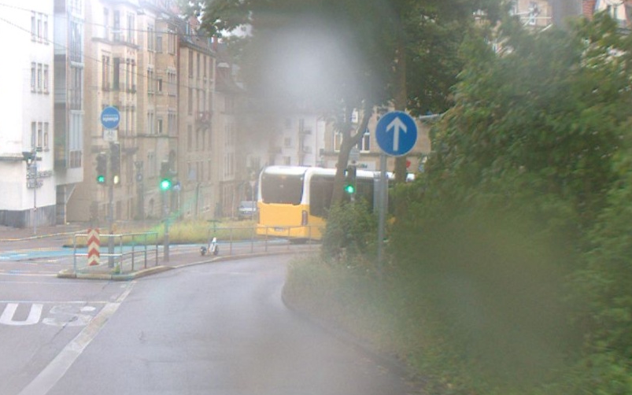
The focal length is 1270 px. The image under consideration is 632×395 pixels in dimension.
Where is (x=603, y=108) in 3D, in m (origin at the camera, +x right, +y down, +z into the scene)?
(2.35, -0.70, 10.75)

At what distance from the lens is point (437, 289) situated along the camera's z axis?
14.4m

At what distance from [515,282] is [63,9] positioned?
66089 mm

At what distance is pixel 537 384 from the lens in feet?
32.2

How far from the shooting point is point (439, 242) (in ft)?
46.0

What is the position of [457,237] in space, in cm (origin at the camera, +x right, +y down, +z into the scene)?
(143, 39, 1312)

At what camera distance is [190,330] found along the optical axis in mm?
17768

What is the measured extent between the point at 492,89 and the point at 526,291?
1.80 m

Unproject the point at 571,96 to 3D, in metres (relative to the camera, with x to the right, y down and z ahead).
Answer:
(2.18, -0.83, 11.21)

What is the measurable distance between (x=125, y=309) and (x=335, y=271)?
3573 millimetres

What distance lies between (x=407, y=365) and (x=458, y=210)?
171 centimetres

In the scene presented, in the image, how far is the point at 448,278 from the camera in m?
14.0

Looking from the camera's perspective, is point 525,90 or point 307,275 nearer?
point 525,90

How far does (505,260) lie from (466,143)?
119 centimetres

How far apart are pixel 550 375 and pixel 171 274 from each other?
24.6m

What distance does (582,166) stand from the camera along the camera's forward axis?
10.9 m

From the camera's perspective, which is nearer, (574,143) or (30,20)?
(574,143)

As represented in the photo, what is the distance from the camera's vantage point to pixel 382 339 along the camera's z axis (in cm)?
1524

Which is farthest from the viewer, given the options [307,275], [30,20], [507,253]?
[30,20]

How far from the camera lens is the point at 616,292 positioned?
32.6ft

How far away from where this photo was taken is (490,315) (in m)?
13.0

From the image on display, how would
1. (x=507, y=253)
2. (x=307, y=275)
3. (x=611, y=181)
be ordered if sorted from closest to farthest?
1. (x=611, y=181)
2. (x=507, y=253)
3. (x=307, y=275)

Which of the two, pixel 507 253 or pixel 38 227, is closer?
pixel 507 253
